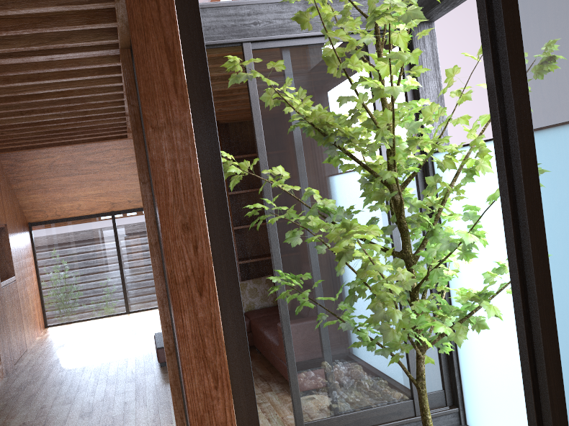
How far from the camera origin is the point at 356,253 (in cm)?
211

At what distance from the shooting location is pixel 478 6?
165 cm

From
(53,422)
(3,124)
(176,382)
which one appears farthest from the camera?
(3,124)

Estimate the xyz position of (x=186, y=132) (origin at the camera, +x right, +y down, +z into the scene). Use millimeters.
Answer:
(-211, -175, 1383)

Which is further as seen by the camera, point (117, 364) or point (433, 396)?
point (117, 364)

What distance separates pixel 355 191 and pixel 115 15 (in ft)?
5.28

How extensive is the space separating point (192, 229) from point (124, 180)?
7810mm

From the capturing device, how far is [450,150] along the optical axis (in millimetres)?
2642

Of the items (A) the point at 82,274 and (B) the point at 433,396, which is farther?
(A) the point at 82,274

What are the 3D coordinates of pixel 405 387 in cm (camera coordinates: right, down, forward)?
(72, 103, 376)

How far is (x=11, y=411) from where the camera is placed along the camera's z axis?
5046 mm

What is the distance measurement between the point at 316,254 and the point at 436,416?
4.00 ft

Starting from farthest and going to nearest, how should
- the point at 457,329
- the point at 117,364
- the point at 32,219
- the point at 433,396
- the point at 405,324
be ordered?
1. the point at 32,219
2. the point at 117,364
3. the point at 433,396
4. the point at 457,329
5. the point at 405,324

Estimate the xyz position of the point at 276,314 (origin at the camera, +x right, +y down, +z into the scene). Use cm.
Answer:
(-7, 96, 599)

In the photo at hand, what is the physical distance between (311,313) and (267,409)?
3.33 feet

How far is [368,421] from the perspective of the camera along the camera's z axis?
3695 mm

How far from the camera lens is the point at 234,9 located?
3.52 m

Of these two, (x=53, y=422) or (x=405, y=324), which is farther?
(x=53, y=422)

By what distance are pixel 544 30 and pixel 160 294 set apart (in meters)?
2.41

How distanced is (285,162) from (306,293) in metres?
1.05

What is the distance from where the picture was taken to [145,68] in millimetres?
1364

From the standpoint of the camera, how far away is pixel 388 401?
3733 mm

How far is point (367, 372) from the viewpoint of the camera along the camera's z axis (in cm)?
371
